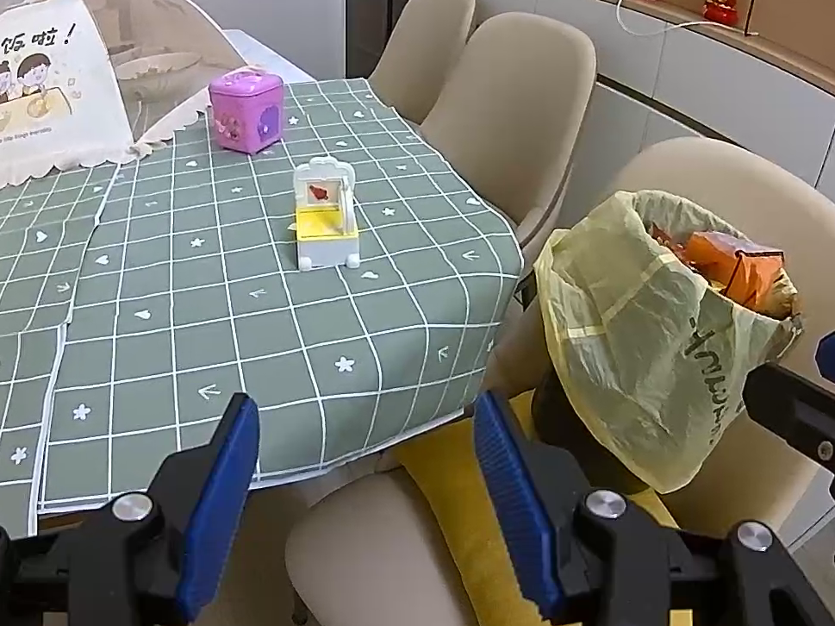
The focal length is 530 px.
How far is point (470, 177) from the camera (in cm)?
128.1
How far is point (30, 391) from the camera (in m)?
0.343
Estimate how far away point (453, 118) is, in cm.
124.8
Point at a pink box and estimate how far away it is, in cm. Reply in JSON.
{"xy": [246, 99], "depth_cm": 60.8}
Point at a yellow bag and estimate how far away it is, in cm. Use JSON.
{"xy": [653, 355], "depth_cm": 37.3}
